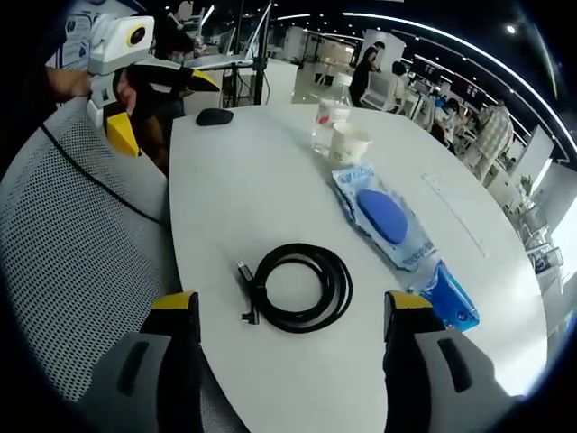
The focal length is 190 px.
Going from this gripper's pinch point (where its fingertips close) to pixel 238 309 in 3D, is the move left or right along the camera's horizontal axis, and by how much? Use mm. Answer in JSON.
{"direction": "left", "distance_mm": 67}

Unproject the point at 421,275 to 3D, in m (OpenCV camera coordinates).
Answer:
(0.187, 0.090, 0.217)

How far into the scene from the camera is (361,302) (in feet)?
0.655

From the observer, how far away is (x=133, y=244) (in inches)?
6.25

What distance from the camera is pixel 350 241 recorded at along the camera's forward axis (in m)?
0.257

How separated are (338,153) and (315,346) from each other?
11.88 inches

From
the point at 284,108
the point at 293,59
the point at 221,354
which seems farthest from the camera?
the point at 293,59

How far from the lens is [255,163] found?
0.334 m

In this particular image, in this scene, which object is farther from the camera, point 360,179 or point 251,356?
point 360,179

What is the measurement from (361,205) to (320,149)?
0.527ft

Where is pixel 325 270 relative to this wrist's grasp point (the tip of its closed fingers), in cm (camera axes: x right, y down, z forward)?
(2.8, 1.2, 8.8)

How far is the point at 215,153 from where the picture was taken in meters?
0.338

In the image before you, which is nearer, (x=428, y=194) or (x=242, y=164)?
(x=242, y=164)

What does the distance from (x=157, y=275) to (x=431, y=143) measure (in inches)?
40.57

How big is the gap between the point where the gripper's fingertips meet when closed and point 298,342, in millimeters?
85

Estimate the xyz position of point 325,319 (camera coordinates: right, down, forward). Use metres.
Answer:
(0.036, 0.112, 0.174)

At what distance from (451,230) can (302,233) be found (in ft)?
1.139

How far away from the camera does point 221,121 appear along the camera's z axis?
41.6cm

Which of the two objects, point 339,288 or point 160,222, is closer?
point 339,288

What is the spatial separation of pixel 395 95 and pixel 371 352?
3097mm

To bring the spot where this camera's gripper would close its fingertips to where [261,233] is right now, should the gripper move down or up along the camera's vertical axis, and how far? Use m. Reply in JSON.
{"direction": "up", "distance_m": 0.029}

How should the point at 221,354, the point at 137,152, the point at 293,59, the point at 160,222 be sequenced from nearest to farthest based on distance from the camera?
the point at 137,152, the point at 221,354, the point at 160,222, the point at 293,59

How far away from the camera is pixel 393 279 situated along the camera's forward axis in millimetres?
226

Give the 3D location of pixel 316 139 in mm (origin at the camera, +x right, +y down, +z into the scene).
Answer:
(53, -153, 376)

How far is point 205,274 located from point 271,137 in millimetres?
326

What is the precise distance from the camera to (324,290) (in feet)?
0.665

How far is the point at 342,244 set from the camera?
9.87 inches
